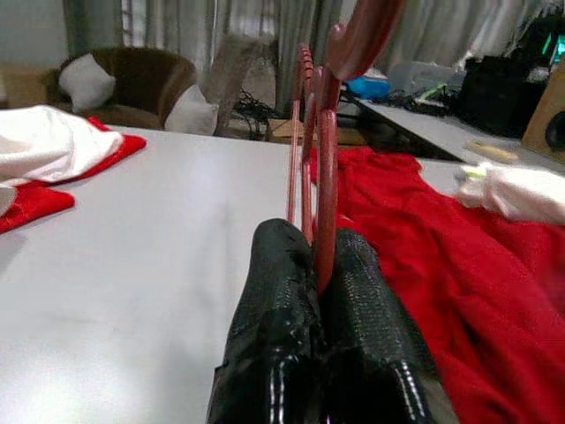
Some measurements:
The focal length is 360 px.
- Looking at this photo, would you say the point at <67, 272> is nearer to the camera than the point at <110, 143>?
1. No
2. Yes
- 2
- distance from camera to the point at <207, 329>?
1. 10 inches
2. 7 inches
3. 16 inches
- 1
- What is the depth value of the point at <192, 353>?
1. 19 inches
2. 36 inches
3. 9 inches
- 3
- Which is closer to where the photo was taken from, the point at <145, 136> or the point at <85, 242>?
1. the point at <85, 242>
2. the point at <145, 136>
- 1
- Work out how far the point at <77, 249> is from the camera's viewpoint.
1. 31 inches
2. 20 inches
3. 13 inches
- 3
- Measure the straight-line distance from the point at <192, 353> to the point at <145, 136>.
1. 5 inches
2. 38 inches
3. 19 inches
4. 10 inches
- 3
